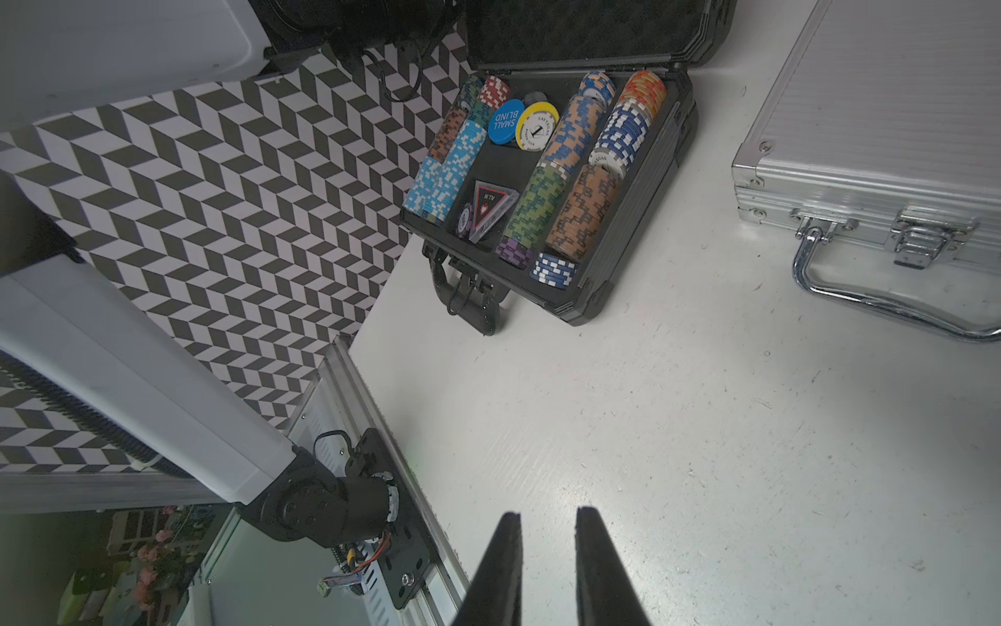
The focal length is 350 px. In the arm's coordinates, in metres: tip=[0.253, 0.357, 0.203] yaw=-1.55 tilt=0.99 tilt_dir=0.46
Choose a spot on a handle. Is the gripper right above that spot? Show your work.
Handle: at (912, 311)
Going straight down, the gripper lands at: (669, 496)
Offset right in the image ≈ 0.146 m
Offset up in the image ≈ 0.093 m
Image right, in the arm's axes = (cos(yaw), sin(yaw)) = (cos(-1.55), sin(-1.55)) = (0.021, -1.000)
Image up, in the arm's axes = (-sin(yaw), cos(yaw)) = (1.000, 0.021)
Move = offset right × image right + offset up × image up = 0.146 × (0.021, -1.000) + 0.093 × (1.000, 0.021) = (0.096, -0.144) m
Goal = tip + move = (0.253, 0.357) + (0.096, -0.144) = (0.349, 0.213) m
Distance to move = √(0.096² + (-0.144)²) = 0.173 m
Lined up (within 0.02 m)? 0.173 ≥ 0.02, so no
